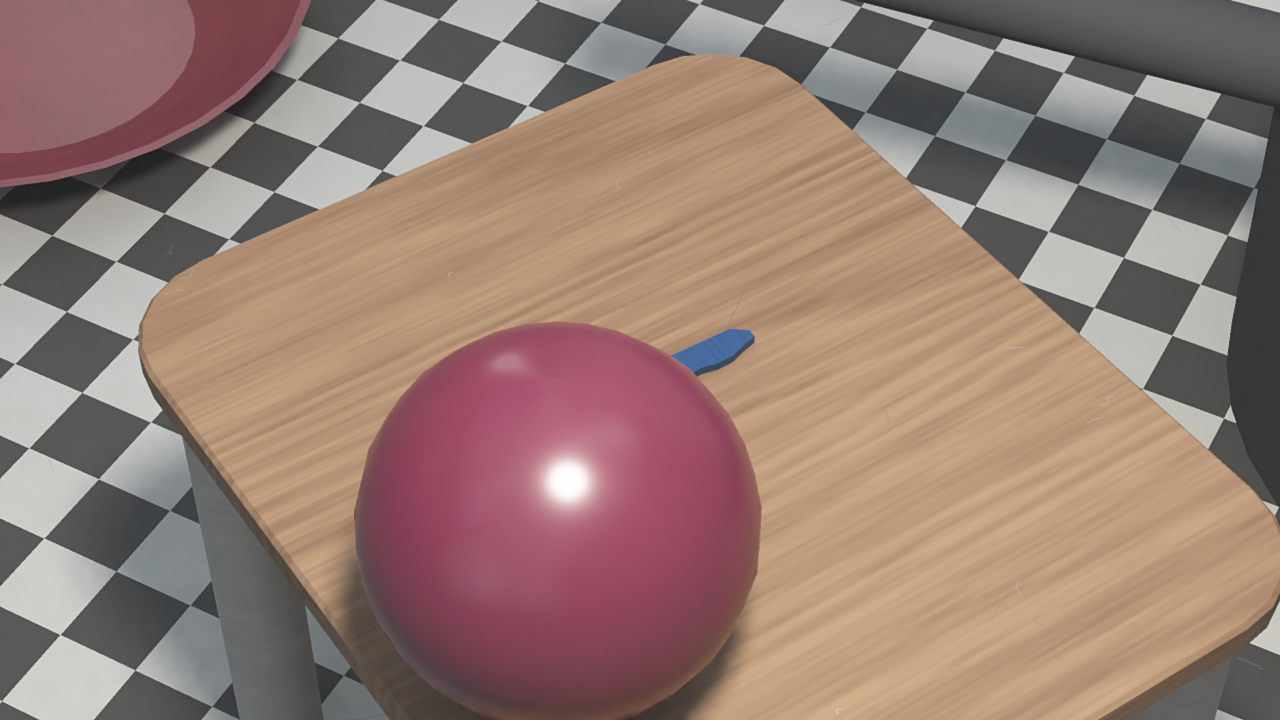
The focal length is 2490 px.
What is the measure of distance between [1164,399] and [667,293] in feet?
0.709

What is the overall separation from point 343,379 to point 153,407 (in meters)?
0.197

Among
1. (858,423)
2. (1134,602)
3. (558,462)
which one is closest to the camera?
(558,462)

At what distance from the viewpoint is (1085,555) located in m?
0.447

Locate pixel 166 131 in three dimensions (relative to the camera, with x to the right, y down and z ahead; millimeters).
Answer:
(-134, -65, 707)

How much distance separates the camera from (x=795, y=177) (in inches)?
20.37

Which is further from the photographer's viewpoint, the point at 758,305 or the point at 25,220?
the point at 25,220

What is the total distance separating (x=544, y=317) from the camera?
1.606 ft

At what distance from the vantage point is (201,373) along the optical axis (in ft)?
1.572

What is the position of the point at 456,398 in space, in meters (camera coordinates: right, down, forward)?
(-0.029, 0.006, 0.388)

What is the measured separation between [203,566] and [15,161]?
16.1cm

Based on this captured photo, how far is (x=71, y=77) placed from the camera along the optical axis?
75.0cm

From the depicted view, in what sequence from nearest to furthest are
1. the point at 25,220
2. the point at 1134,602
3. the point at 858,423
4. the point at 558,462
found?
the point at 558,462 < the point at 1134,602 < the point at 858,423 < the point at 25,220

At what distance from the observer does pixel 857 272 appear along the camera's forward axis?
49.8 cm

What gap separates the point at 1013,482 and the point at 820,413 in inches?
1.53

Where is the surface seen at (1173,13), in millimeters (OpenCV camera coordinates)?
(126, -82, 585)

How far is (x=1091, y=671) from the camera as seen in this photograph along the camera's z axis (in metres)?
0.429

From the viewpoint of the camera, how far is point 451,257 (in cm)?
50.1

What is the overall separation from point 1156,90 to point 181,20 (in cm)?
29.9

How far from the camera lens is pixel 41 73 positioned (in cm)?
75.2

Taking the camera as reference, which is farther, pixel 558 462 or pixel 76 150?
pixel 76 150

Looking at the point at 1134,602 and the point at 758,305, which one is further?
the point at 758,305

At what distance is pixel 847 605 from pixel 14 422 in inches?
11.77
